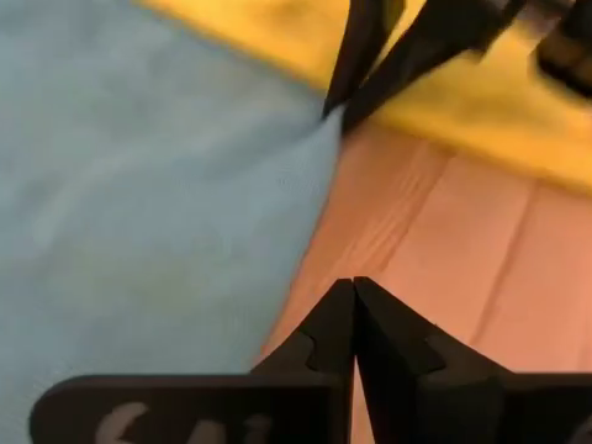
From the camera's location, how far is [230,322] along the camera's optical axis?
0.14 metres

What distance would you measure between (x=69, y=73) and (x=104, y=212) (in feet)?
0.25

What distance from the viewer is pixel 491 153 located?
200 millimetres

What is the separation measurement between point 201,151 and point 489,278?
0.14 meters

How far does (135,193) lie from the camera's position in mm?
163

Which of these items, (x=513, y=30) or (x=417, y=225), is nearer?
(x=417, y=225)

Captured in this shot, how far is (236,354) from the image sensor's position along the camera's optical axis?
0.455 feet

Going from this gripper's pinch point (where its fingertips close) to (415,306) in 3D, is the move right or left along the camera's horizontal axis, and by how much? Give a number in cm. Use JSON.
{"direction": "right", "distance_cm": 3.3}

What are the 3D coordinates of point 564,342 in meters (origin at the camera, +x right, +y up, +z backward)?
(0.112, -0.050, -0.160)

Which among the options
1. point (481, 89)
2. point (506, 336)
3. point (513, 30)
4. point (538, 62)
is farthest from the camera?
point (513, 30)

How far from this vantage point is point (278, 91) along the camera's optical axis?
20.2 cm

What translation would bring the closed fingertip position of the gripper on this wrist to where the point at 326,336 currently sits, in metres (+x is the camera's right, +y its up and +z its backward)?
(-0.010, 0.000, 0.039)

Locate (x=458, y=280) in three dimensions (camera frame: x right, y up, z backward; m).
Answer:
(0.069, -0.025, -0.167)

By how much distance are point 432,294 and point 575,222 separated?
95mm

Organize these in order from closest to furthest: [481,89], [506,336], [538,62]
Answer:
[506,336] < [538,62] < [481,89]

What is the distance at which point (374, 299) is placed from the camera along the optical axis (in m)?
0.09

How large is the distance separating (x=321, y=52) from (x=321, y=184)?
0.267ft

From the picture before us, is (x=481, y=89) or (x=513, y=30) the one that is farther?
(x=513, y=30)

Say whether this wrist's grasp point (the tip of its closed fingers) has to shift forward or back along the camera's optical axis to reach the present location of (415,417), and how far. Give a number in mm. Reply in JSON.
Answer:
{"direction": "back", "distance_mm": 51}

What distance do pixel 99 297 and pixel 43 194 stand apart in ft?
0.16

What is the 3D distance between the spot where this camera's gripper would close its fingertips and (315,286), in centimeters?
4.7

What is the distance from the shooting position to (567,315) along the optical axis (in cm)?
16.7

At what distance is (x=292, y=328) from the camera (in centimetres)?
14.6

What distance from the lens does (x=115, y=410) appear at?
0.04 meters

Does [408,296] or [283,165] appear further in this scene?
[283,165]

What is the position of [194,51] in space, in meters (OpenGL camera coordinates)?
(-0.052, 0.087, -0.207)

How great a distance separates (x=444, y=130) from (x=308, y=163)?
0.07 metres
